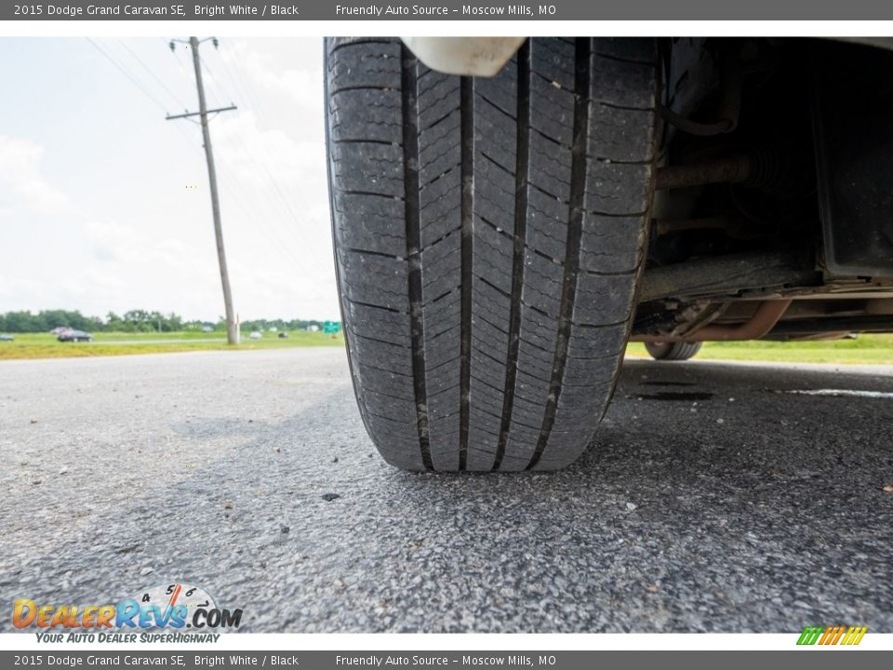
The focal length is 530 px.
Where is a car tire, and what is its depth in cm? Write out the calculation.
Location: (489, 243)
Opposite edges: (471, 466), (526, 42)
Apparent span = √((526 - 471)² + (466 - 42)²) = 428 px
Real span ≈ 38.0 cm
Depth = focal length × real span / apparent span = 530 × 38.0 / 428 = 47.1 cm
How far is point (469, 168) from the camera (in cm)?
46.0
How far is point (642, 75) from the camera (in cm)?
43.5
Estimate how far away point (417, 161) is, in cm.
46.0
